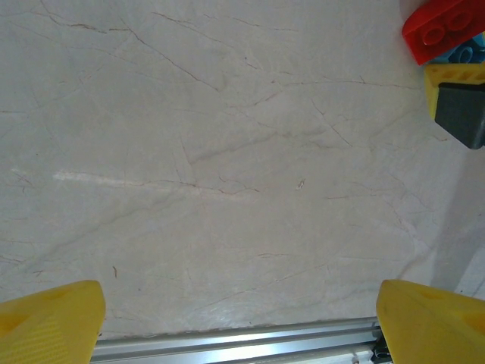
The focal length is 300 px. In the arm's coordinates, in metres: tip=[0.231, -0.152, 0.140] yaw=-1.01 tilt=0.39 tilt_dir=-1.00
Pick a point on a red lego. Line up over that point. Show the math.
Red lego: pixel (442, 24)
Where the gripper would land: (167, 160)
Error right in the image: about 0.190 m
Error up in the image: about 0.081 m
Image right, in the arm's axes = (cos(yaw), sin(yaw)) = (cos(-1.01), sin(-1.01)) = (0.532, -0.847)
Image up, in the arm's axes = (-sin(yaw), cos(yaw)) = (0.847, 0.532)
Move = error right * image right + error up * image up = 0.190 * (0.532, -0.847) + 0.081 * (0.847, 0.532) = (0.170, -0.118) m
Target = tip + move = (0.231, -0.152) + (0.170, -0.118) = (0.401, -0.270) m
Length of the move = sqrt(0.170^2 + (-0.118)^2) = 0.207 m
Lined up before moving (within 0.02 m)? 0.207 >= 0.02, so no
